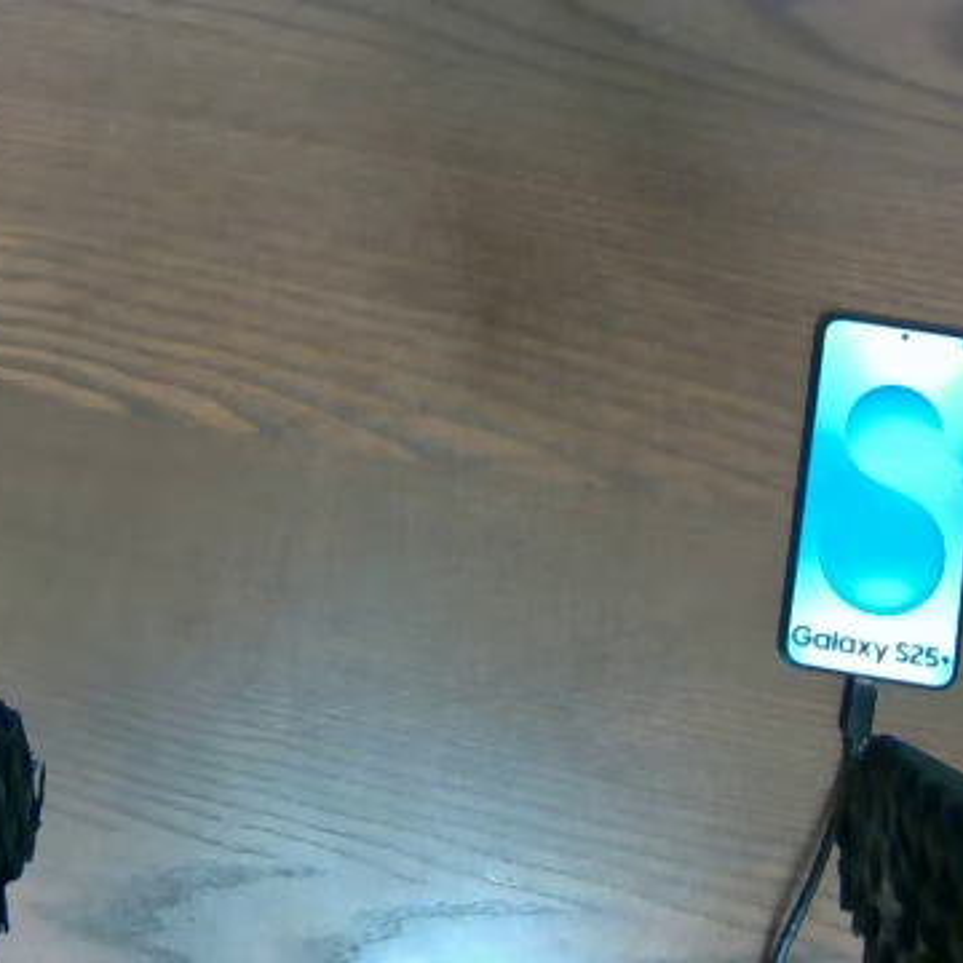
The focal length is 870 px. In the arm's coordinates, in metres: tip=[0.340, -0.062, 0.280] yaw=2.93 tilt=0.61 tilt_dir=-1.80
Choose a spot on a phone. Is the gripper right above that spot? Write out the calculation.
Phone: at (892, 445)
Where the gripper would land: (425, 658)
Error right in the image ~ 0.204 m
Error up in the image ~ 0.094 m
Image right, in the arm's axes = (cos(yaw), sin(yaw)) = (cos(2.93), sin(2.93)) = (-0.978, 0.210)
Image up, in the arm's axes = (-sin(yaw), cos(yaw)) = (-0.210, -0.978)
Move = error right * image right + error up * image up = 0.204 * (-0.978, 0.210) + 0.094 * (-0.210, -0.978) = (-0.219, -0.049) m
New position = tip + move = (0.340, -0.062) + (-0.219, -0.049) = (0.121, -0.111) m
Distance to move = sqrt((-0.219)**2 + (-0.049)**2) = 0.224 m
Lined up (within 0.02 m)? 0.224 >= 0.02, so no
